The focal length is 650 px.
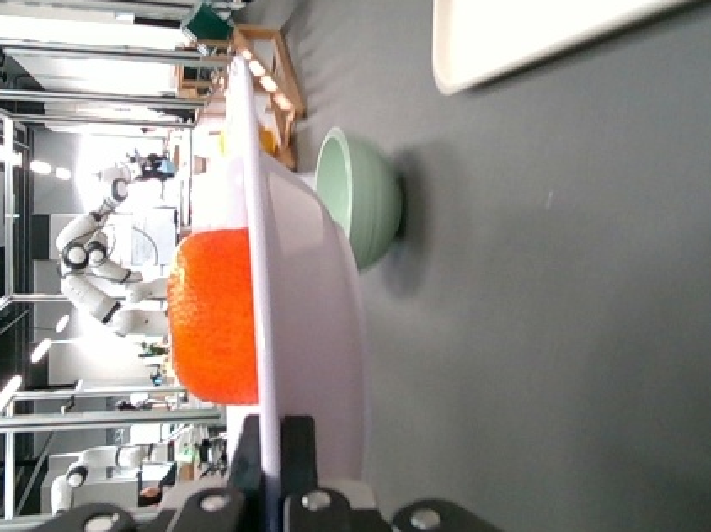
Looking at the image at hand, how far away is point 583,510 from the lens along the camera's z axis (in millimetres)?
331

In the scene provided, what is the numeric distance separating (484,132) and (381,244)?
0.163 meters

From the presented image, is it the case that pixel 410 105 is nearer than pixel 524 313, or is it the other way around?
pixel 524 313

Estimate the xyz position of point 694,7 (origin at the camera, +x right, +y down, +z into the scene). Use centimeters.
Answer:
(13.5, -10.3, 26.3)

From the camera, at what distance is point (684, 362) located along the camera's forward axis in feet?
0.886

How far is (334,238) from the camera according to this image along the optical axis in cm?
18.6

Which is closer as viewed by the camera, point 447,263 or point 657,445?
point 657,445

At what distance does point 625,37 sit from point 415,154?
0.252m

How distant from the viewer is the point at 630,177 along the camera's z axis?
29.8 cm

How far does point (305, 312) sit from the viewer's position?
16.5 cm

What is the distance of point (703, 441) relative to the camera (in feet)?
0.861

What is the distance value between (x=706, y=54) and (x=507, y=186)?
0.500 feet

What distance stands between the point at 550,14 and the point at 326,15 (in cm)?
52.7

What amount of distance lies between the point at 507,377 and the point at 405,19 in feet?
1.081

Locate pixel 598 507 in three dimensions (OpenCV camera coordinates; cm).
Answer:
(11.4, 11.4, 32.0)

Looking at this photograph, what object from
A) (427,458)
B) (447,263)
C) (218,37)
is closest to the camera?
(447,263)

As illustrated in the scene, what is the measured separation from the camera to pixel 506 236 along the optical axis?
0.402 m

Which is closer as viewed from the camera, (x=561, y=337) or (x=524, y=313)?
(x=561, y=337)

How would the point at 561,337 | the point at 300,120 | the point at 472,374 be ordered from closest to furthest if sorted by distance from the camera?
the point at 561,337, the point at 472,374, the point at 300,120

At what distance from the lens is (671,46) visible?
0.274 metres

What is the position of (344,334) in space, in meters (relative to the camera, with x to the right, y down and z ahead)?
(-0.003, 0.018, 0.174)

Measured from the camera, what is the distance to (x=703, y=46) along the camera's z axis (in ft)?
0.850

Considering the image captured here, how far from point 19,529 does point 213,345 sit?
147.5 cm
